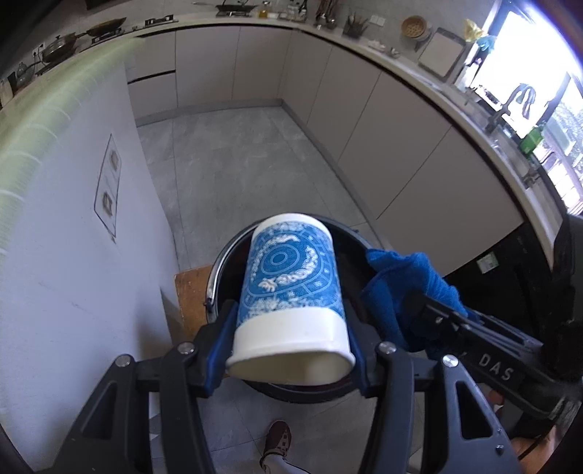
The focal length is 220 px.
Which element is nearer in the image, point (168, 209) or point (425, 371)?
point (425, 371)

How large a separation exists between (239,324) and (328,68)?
1472 mm

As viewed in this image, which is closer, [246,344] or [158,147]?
[246,344]

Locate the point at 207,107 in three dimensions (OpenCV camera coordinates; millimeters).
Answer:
(-618, -1138, 1458)

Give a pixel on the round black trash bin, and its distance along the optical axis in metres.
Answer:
(215, 276), 0.244 metres

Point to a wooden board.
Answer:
(191, 292)

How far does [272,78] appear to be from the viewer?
4.643 feet

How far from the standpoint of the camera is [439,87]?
0.808 meters

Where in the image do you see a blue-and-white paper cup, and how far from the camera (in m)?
(292, 288), 0.088 m

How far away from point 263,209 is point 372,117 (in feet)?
2.438

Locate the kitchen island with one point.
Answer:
[66,255]

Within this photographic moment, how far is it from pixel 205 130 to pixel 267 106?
641 mm

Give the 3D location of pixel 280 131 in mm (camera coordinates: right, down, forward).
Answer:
(-31, -873, 1500)

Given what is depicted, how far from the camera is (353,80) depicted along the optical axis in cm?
89.0

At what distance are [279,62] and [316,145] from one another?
0.780 meters

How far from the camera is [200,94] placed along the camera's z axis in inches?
52.38

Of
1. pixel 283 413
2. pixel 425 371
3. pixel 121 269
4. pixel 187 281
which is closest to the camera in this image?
pixel 425 371

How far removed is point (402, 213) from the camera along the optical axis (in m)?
0.964

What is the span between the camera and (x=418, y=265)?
13.9 centimetres

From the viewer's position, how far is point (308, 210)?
1.197m

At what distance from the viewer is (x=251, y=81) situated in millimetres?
1384
